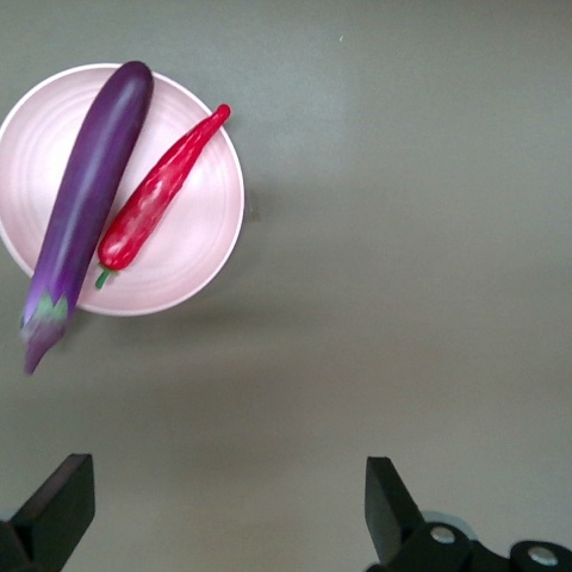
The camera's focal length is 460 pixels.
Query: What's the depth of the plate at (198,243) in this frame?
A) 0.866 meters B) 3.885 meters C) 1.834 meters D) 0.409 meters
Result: D
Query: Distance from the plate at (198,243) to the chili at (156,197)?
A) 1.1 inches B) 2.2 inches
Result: B
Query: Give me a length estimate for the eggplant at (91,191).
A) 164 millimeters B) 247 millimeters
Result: B
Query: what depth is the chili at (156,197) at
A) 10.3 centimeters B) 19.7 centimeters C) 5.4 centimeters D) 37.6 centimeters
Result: D
